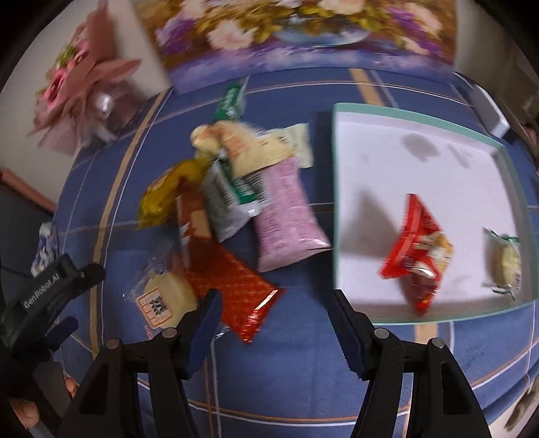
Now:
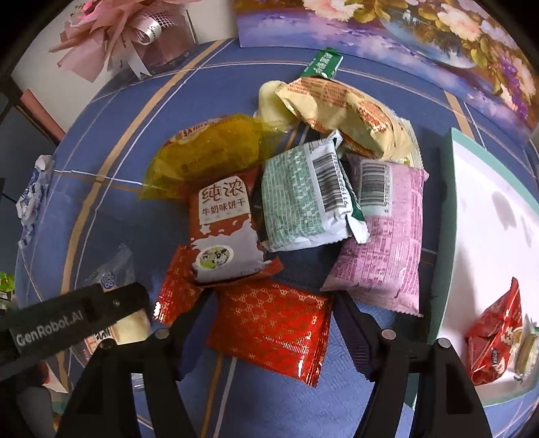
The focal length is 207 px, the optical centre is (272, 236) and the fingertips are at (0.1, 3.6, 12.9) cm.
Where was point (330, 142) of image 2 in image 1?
[216, 167]
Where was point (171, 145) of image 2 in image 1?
[148, 193]
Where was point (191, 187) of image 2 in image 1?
[168, 214]
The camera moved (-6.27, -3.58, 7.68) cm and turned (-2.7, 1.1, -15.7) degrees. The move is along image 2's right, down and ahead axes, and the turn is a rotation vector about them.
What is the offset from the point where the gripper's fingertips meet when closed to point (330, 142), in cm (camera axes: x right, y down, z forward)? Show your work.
Match in image 1: (216, 167)
Lens distortion: too large to triangulate
Estimated depth ~ 11.6 cm
Right of the camera ~ 3.6 cm
Down from the camera ~ -5.8 cm
Offset = (right, down, depth) - fingertips = (3.6, -5.8, 11.6) - (0.1, 3.6, 12.9) = (3.5, -9.4, -1.3) cm
Is that point where the fingertips would close? no
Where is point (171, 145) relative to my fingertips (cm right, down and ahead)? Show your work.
Match in image 1: (148, 193)
Lens distortion: too large to triangulate
Estimated depth ~ 13.1 cm
Right of the camera ~ -7.6 cm
Down from the camera ~ -6.8 cm
Offset = (right, down, depth) - fingertips = (-7.6, -6.8, 13.1) - (0.1, 3.6, 12.9) = (-7.7, -10.4, 0.2) cm
Is that point where the fingertips would close? no
